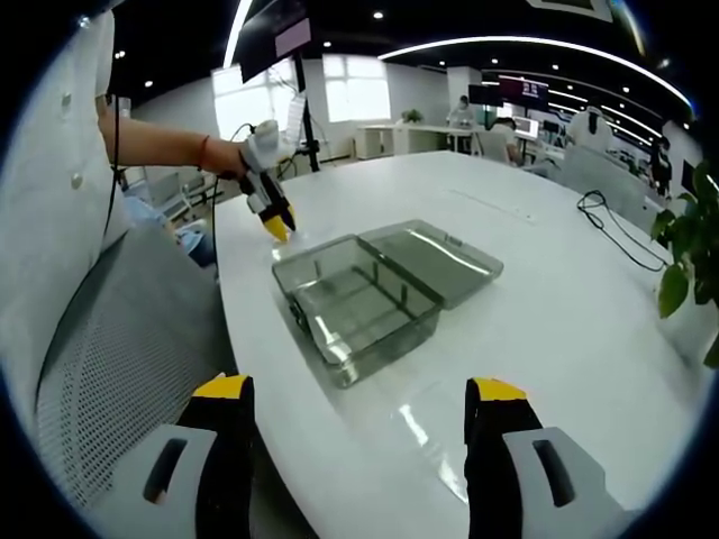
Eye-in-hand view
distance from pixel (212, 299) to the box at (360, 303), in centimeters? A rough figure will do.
Around 22 cm.
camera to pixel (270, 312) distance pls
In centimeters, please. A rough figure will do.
It's 27 cm away.
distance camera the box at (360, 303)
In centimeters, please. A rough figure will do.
I'd say 27 cm.
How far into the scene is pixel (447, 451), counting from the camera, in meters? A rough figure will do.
It's about 0.13 m away.
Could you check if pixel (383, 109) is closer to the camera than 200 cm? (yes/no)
No
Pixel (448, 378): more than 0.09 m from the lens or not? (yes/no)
Yes
